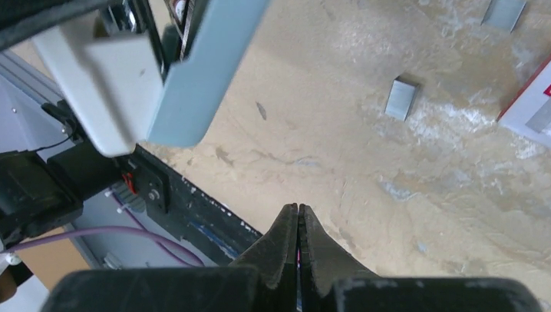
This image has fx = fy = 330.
**Question:** Roughly how far is the point at (311, 220) from the point at (548, 125) in the actual scene?
**Answer:** 110 millimeters.

**Question:** Camera-to-point at (417, 68) range?
**Answer:** 167 millimeters.

**Question:** Depth of the point at (450, 158) from the viewer?
**Answer:** 179 millimeters.

**Question:** Between the point at (548, 125) and the point at (364, 99), what's closest to the camera?
**Answer:** The point at (548, 125).

**Question:** Is the distance from the camera to the point at (310, 34) smaller than the distance from the camera to the point at (311, 220)? Reply YES or NO.
**Answer:** NO.

**Question:** distance from camera to the point at (344, 89)?
**Answer:** 200 millimeters.

